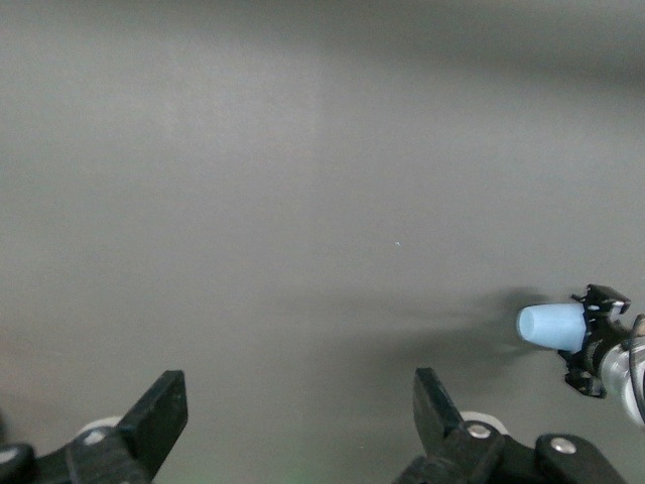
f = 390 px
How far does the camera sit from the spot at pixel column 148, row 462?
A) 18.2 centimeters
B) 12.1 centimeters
B) 12.1 centimeters
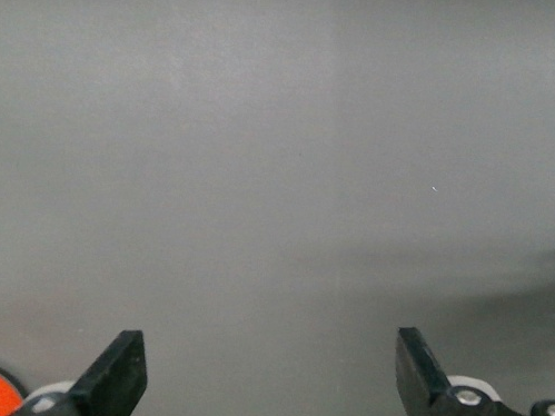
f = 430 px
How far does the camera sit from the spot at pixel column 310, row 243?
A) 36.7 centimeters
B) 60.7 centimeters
B) 60.7 centimeters
